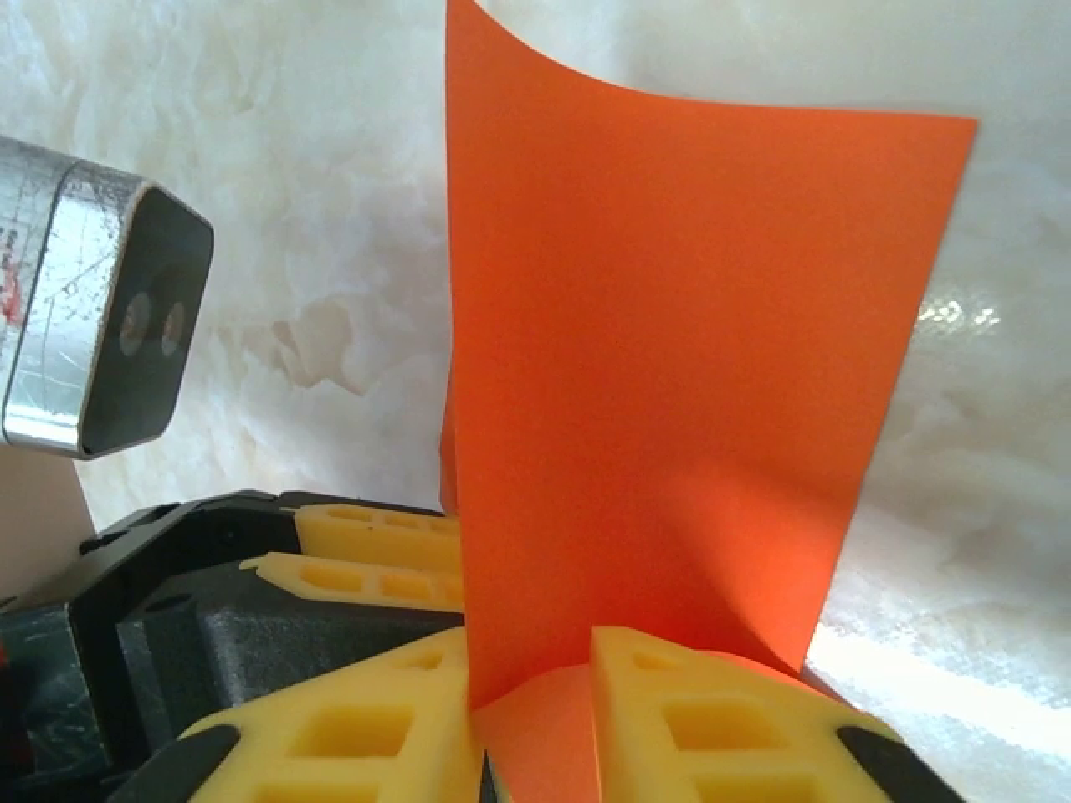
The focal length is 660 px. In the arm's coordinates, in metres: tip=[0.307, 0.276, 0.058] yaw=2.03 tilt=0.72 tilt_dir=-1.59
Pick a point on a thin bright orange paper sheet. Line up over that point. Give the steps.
Thin bright orange paper sheet: pixel (690, 280)
Where the gripper would land: (540, 656)
Gap right in the picture ≈ 0.004 m
Gap up in the picture ≈ 0.054 m
Picture right, in the arm's axes = (cos(yaw), sin(yaw)) = (cos(2.03), sin(2.03)) = (-0.443, 0.896)
Picture up, in the arm's axes = (-sin(yaw), cos(yaw)) = (-0.896, -0.443)
Move = gap right · picture right + gap up · picture up = 0.004 · (-0.443, 0.896) + 0.054 · (-0.896, -0.443) = (-0.050, -0.020) m
Target = tip + move = (0.307, 0.276) + (-0.050, -0.020) = (0.257, 0.256) m
Length of the move = √((-0.050)² + (-0.020)²) = 0.054 m
Lined up already (within 0.02 m)? 0.054 ≥ 0.02, so no
